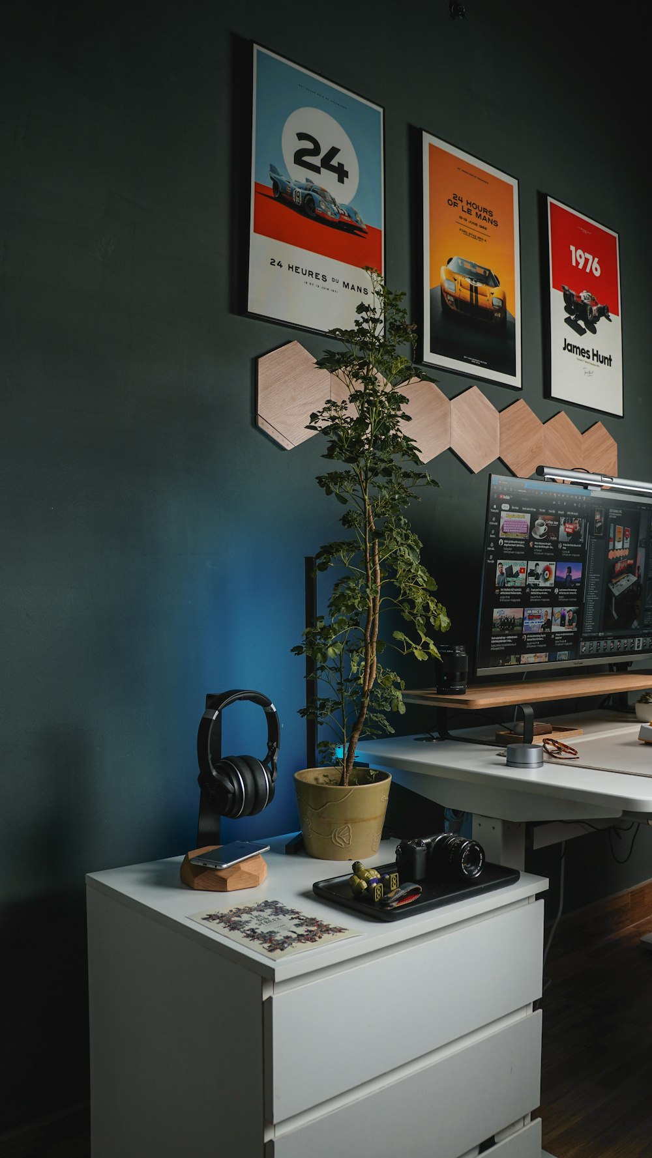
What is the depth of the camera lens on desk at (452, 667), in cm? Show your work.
Edge pixels: (452, 645), (452, 694)
True size across the line of sight ≈ 12.1 cm
Size in the image = 694 - 645 = 49 px
Focal length ≈ 830 px
Distance from the camera = focal length × true size / size in the image = 830 × 12.1 / 49 = 205.0 cm
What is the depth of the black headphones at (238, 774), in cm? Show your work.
Edge pixels: (237, 690), (237, 819)
True size across the line of sight ≈ 23.3 cm
Size in the image = 819 - 690 = 129 px
Distance from the camera = focal length × true size / size in the image = 830 × 23.3 / 129 = 149.9 cm
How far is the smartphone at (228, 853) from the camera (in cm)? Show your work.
Edge pixels: (190, 862), (269, 844)
True size across the line of sight ≈ 14.3 cm
Size in the image = √((269 - 190)² + (862 - 844)²) = 81 px
Distance from the camera = focal length × true size / size in the image = 830 × 14.3 / 81 = 146.5 cm
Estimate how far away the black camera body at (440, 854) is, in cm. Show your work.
Edge pixels: (395, 859), (484, 855)
True size across the line of sight ≈ 16.1 cm
Size in the image = √((484 - 395)² + (859 - 855)²) = 89 px
Distance from the camera = focal length × true size / size in the image = 830 × 16.1 / 89 = 150.1 cm
